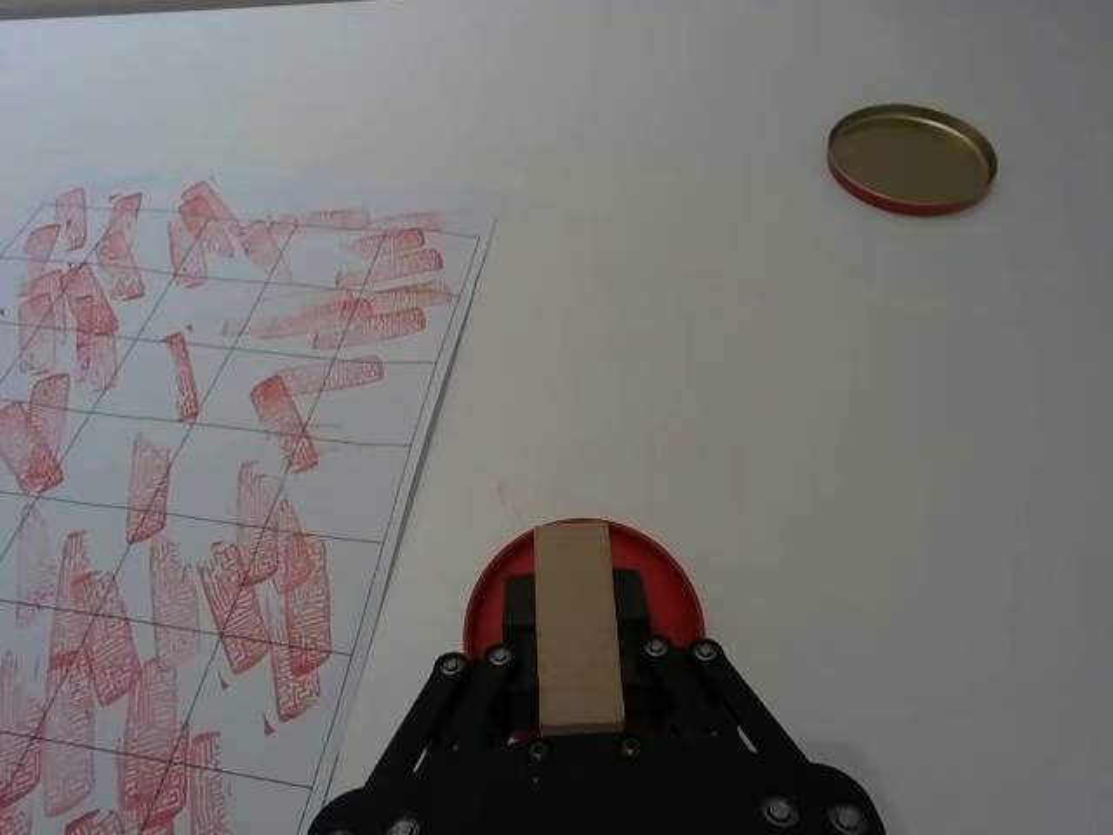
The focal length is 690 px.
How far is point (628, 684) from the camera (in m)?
0.15
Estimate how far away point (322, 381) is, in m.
0.24
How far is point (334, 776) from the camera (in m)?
0.17
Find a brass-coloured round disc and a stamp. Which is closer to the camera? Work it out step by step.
Brass-coloured round disc: at (913, 157), depth: about 28.3 cm
Stamp: at (578, 649), depth: about 15.1 cm
Comparison: 15.1 < 28.3
Closer: stamp
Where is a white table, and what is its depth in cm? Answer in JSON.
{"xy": [748, 348], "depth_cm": 24.2}
